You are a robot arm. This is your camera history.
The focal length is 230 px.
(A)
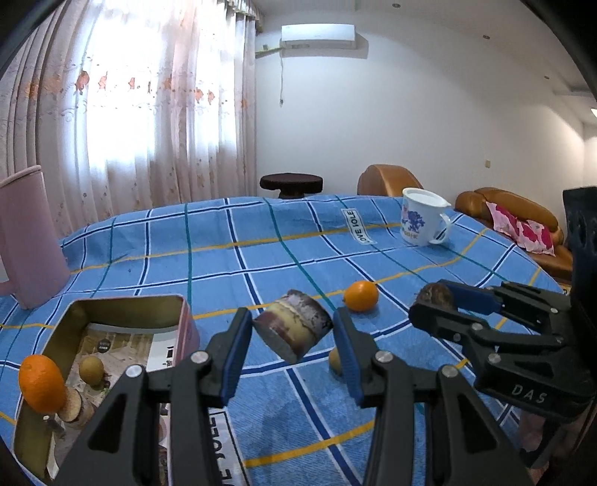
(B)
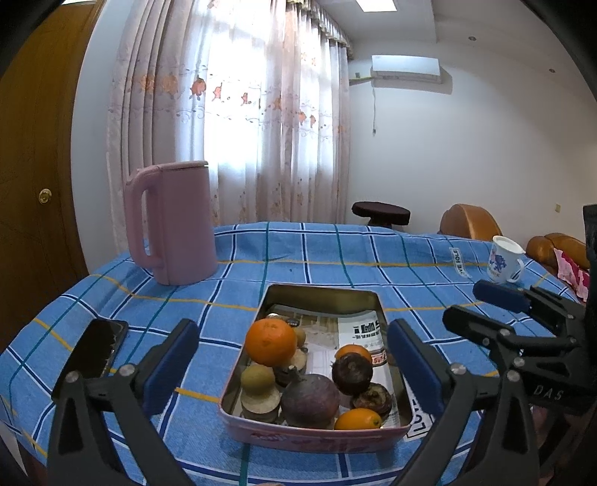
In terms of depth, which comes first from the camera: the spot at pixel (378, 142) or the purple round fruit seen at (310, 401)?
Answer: The purple round fruit seen at (310, 401).
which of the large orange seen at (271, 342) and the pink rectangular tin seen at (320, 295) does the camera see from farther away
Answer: The pink rectangular tin.
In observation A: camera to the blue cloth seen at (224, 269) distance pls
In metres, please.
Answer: 0.3 meters.
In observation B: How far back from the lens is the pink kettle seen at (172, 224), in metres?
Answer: 0.3 meters.
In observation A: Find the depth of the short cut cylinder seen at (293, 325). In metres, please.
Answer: 0.1 meters.
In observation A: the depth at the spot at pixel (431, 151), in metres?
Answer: 2.0 meters.
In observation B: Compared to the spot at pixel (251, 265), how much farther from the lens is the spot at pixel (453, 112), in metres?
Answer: 1.2 meters.
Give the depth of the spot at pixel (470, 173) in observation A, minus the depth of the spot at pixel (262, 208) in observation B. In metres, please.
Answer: 0.5 meters.
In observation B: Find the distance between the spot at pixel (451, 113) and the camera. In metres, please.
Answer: 1.7 meters.
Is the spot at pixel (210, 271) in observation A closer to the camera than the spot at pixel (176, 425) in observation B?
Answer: No.
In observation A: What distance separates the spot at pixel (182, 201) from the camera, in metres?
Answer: 1.4 meters.
